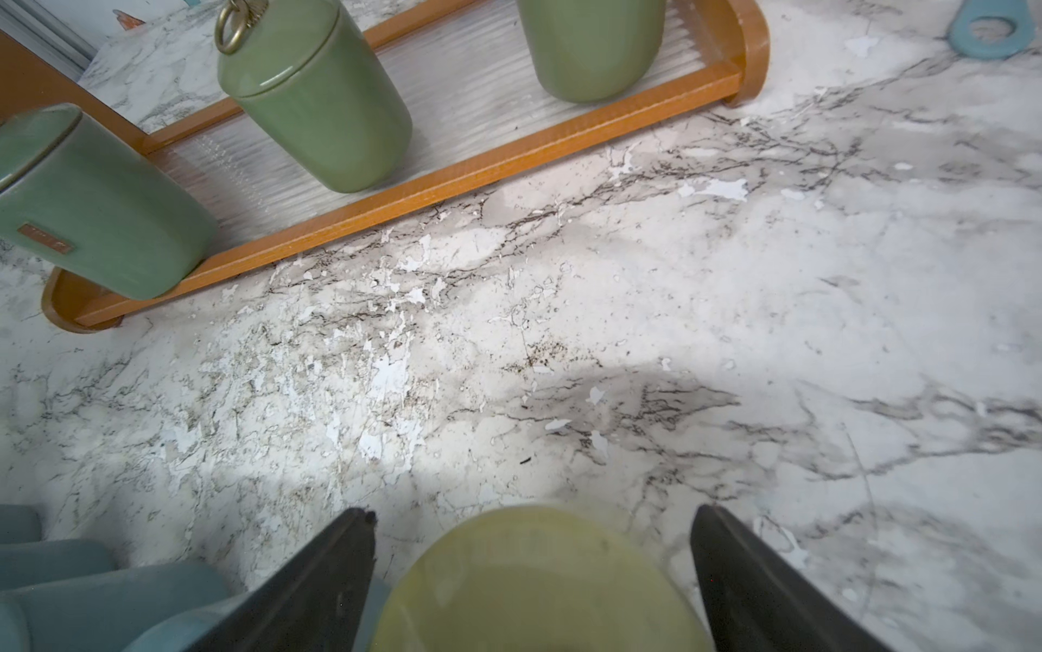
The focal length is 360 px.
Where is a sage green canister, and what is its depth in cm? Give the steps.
Location: (302, 73)
Opposite edges: (265, 130), (362, 33)
Size in the image = sqrt((362 - 265)**2 + (130 - 33)**2) = 137 px
Real size ~ 6.9 cm
Depth = focal length * real size / size in the image = 360 * 6.9 / 137 = 18.1 cm
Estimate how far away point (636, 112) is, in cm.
18.9
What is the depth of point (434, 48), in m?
0.295
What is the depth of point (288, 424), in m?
0.214
